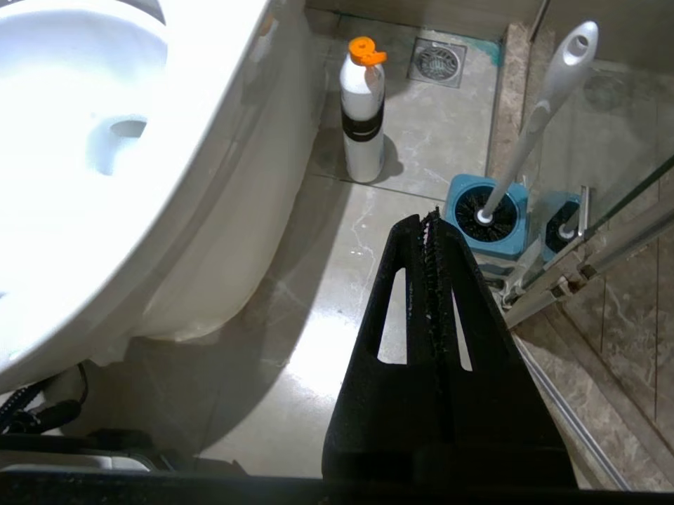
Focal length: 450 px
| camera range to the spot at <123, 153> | 59 cm |
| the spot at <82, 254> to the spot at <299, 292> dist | 41 cm |
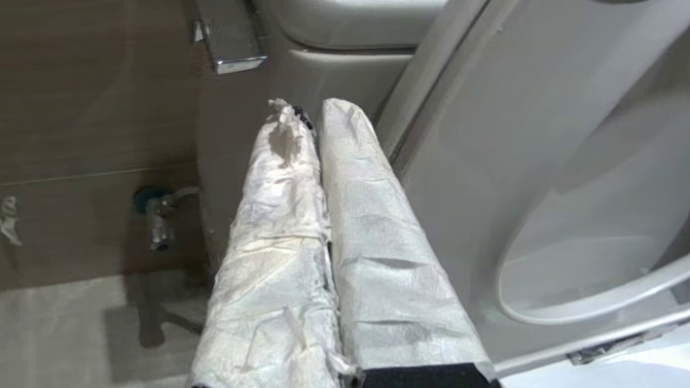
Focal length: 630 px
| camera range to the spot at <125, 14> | 54 cm |
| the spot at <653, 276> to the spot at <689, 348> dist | 17 cm |
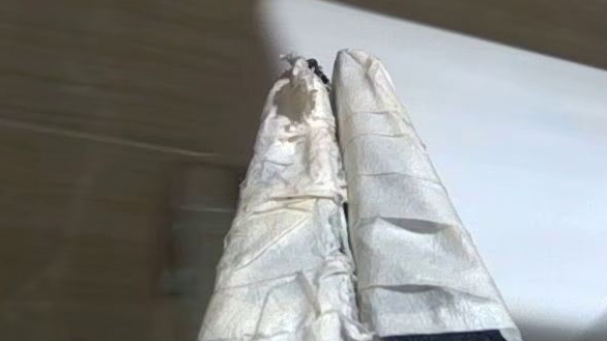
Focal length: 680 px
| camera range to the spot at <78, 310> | 54 cm |
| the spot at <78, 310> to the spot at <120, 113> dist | 19 cm |
